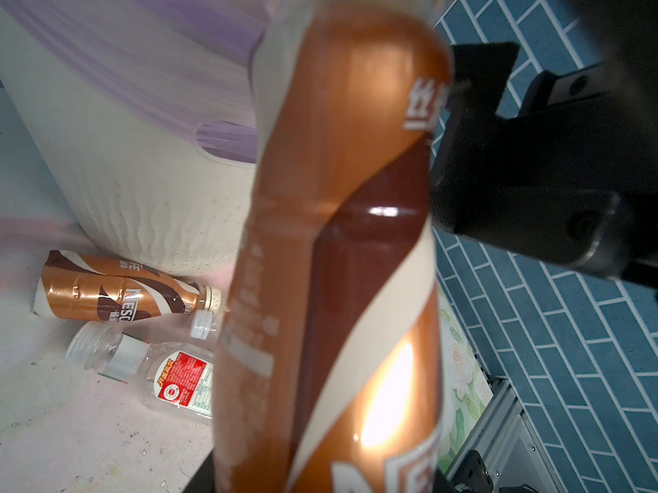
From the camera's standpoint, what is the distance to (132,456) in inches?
10.06

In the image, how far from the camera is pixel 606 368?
0.524 metres

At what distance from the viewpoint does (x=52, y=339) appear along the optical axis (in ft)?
0.844

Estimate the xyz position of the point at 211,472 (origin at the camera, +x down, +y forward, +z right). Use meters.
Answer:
(0.055, 0.066, -0.031)

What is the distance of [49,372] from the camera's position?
24.7 cm

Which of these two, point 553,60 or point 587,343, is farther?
point 587,343

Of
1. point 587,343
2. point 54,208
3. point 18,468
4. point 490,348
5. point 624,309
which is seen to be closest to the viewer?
point 18,468

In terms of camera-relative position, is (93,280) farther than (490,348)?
No

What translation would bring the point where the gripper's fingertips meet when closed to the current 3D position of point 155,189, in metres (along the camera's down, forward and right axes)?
(-0.092, 0.083, -0.104)

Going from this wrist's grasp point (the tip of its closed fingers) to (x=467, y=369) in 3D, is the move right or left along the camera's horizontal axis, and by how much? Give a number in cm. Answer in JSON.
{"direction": "right", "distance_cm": 30.7}

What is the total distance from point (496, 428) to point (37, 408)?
74.9cm

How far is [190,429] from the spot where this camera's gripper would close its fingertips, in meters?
0.285

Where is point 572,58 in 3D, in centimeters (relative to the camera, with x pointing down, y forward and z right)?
(-27.2, 47.9, 37.9)

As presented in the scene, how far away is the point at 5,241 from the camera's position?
0.266 meters

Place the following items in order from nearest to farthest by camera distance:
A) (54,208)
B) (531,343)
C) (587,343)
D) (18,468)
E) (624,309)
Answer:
(18,468)
(54,208)
(624,309)
(587,343)
(531,343)

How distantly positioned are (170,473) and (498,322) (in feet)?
2.226

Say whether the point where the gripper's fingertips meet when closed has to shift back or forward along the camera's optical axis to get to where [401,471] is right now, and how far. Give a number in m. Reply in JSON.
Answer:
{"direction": "back", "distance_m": 0.038}

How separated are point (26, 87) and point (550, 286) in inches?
28.89

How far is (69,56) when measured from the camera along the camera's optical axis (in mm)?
106

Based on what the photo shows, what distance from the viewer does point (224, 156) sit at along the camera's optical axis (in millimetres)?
150

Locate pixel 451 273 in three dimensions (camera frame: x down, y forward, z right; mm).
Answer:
(67, 703, 303)

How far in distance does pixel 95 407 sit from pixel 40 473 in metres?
0.057

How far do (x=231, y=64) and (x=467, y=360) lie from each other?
2.227 ft

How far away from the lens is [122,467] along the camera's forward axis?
0.248m

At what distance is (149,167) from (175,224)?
66 mm

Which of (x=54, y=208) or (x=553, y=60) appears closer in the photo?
(x=54, y=208)

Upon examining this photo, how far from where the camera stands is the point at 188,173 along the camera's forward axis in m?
0.158
